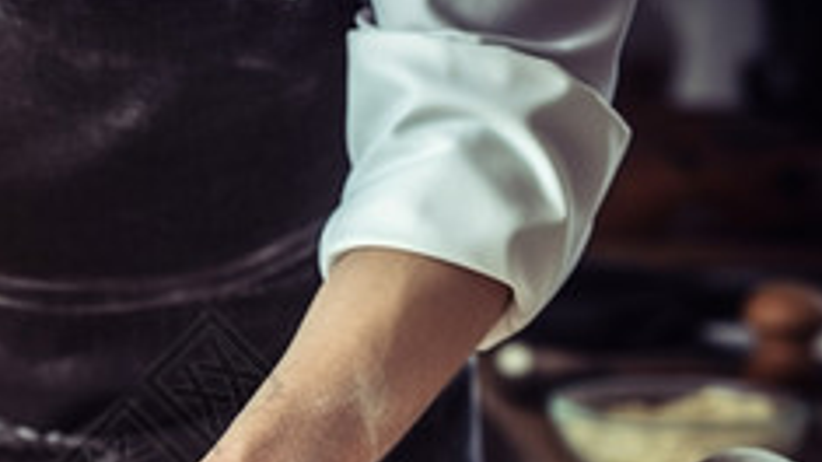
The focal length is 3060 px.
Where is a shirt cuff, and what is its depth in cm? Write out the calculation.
Location: (473, 162)
Edges: (351, 89), (589, 229)
Apparent span = √((589 - 351)² + (229 - 89)²) = 276 px
True span ≈ 15.9 cm
Depth = focal length × true span / apparent span = 3060 × 15.9 / 276 = 176.3 cm
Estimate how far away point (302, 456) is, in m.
1.661
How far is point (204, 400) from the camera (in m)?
1.943
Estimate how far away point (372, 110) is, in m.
1.815
